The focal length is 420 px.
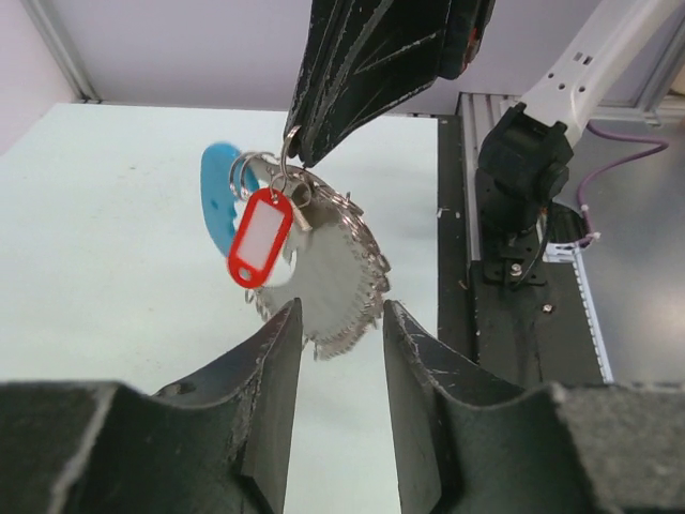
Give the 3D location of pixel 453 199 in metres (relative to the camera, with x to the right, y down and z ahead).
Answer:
(0.149, -0.084, 0.582)

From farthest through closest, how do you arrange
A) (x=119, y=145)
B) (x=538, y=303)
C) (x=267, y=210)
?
(x=119, y=145) > (x=538, y=303) > (x=267, y=210)

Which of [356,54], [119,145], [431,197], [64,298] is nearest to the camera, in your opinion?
[356,54]

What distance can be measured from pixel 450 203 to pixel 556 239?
142 millimetres

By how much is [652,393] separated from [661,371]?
47.7cm

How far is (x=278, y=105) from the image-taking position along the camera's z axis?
0.80 m

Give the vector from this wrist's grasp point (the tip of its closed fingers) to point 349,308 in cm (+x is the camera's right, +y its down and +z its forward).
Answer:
(0.3, 0.5, 4.9)

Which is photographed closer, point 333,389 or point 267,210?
point 267,210

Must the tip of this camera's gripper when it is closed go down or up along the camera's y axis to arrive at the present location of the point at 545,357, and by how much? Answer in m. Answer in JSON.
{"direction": "down", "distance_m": 0.079}

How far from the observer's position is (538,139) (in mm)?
417

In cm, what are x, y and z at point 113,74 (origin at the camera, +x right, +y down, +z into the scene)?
(-45.1, -36.1, 80.4)

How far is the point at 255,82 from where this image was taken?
77.7 cm

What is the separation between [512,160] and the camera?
43.1cm

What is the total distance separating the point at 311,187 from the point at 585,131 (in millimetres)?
648

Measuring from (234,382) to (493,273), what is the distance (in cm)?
44.3

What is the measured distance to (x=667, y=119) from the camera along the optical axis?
673 mm

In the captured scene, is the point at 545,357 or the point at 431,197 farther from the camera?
the point at 431,197

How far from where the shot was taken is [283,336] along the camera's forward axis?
10.8cm

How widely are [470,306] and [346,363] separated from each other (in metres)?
0.16

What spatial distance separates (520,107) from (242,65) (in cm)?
53.0

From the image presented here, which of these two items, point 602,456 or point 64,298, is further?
point 64,298

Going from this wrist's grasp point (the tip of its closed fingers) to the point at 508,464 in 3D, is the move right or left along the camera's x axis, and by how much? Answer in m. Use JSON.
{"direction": "right", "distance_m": 0.020}

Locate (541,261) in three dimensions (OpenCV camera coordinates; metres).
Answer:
(0.229, 0.002, 0.488)

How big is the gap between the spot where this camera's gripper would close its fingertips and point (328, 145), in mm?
68

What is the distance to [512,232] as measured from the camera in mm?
506

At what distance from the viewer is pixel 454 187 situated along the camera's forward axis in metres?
0.60

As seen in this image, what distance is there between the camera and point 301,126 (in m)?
0.17
